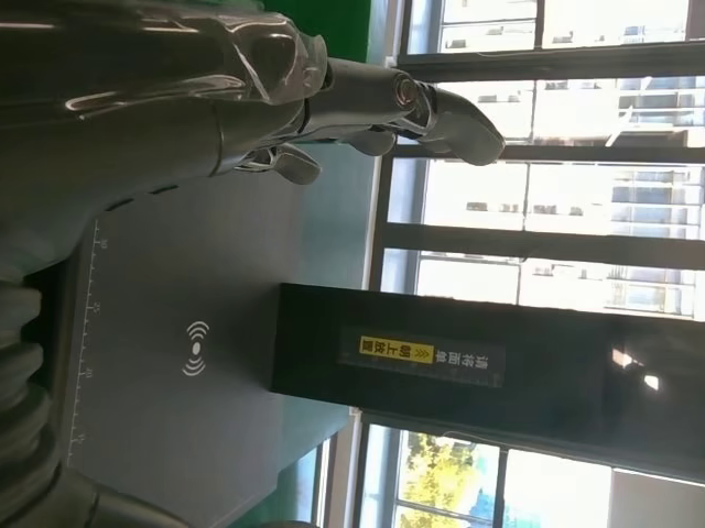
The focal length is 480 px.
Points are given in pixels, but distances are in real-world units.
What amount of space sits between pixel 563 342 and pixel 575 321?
2.7 cm

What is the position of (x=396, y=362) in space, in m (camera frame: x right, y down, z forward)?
(0.054, 0.122, 0.587)

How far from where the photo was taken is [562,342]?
1.697 feet

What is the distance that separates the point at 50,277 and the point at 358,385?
0.372m

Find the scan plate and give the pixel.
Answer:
[182,364]

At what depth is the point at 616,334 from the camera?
1.637 feet

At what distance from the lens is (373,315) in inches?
23.79

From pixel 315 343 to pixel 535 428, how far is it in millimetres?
287

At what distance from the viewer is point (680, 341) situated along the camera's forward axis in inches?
18.86

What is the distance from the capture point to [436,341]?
0.570m

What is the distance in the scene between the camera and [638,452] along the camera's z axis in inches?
19.02

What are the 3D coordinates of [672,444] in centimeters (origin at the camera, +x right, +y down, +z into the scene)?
(33.1, 18.8, 47.4)

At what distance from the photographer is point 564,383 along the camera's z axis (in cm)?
51.3

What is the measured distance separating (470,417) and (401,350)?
0.112m

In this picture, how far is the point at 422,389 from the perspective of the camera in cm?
57.2
